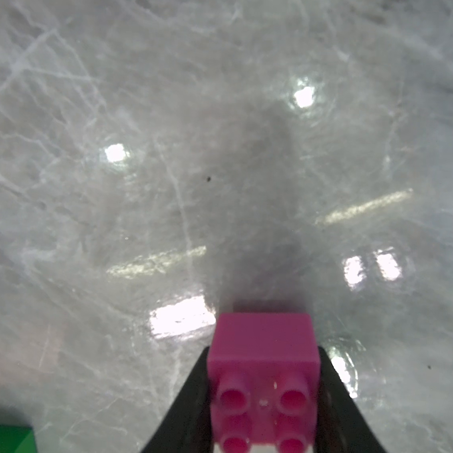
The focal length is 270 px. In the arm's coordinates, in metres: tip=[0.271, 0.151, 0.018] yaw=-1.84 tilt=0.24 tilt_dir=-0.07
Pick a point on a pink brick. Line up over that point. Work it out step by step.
Pink brick: pixel (263, 346)
Where the gripper would land: (266, 361)
Gap right in the image ≈ 0.000 m
Gap up in the image ≈ 0.016 m
Image right, in the arm's axes = (cos(yaw), sin(yaw)) = (cos(-1.84), sin(-1.84)) = (-0.266, -0.964)
Image up, in the arm's axes = (-sin(yaw), cos(yaw)) = (0.964, -0.266)
Move = gap right × image right + gap up × image up = 0.000 × (-0.266, -0.964) + 0.016 × (0.964, -0.266) = (0.015, -0.004) m
New position = tip + move = (0.271, 0.151) + (0.015, -0.004) = (0.286, 0.147) m
Length of the move = √(0.015² + (-0.004)²) = 0.016 m
Lined up before moving (within 0.02 m)? 0.016 < 0.02, so yes
